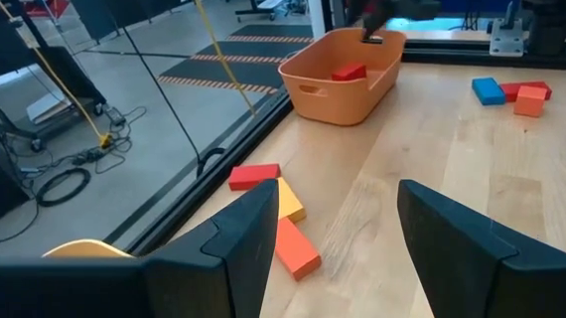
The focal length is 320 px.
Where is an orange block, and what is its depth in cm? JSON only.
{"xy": [299, 256], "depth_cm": 29.0}
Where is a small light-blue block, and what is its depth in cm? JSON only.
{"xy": [491, 94], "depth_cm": 45.7}
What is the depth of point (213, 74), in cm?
293.8
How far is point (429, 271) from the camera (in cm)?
8.5
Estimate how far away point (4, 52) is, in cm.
215.4
